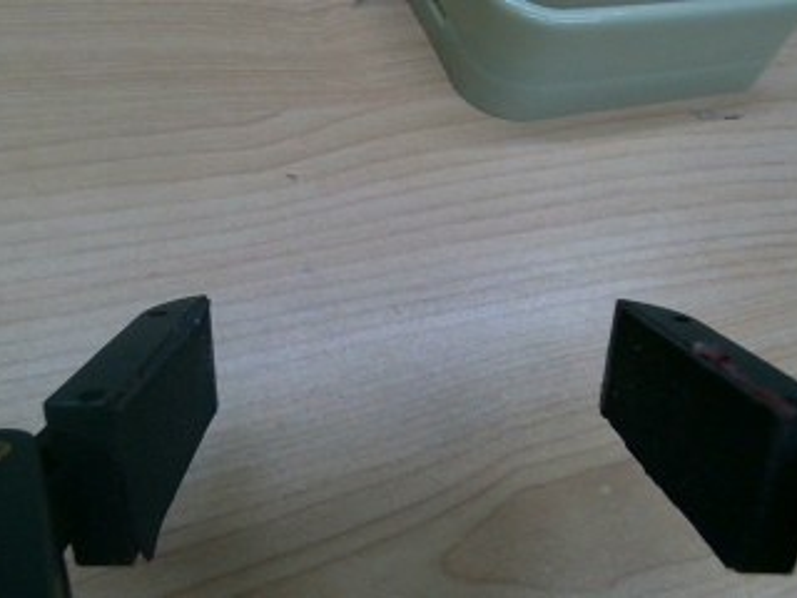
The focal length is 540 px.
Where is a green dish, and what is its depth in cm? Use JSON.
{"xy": [601, 58], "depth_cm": 16.0}
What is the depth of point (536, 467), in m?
0.120
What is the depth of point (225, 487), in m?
0.111
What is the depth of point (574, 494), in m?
0.118
